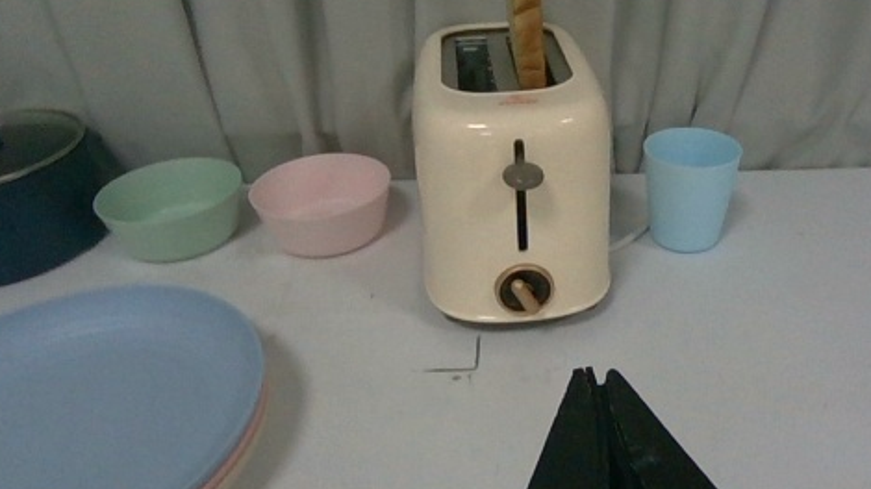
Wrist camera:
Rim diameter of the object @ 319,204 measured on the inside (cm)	10.6
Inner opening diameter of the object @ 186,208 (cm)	10.5
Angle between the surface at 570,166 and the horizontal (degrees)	82
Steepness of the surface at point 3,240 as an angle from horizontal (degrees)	86
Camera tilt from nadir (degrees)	57
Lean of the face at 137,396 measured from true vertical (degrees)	88
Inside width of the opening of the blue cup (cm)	7.0
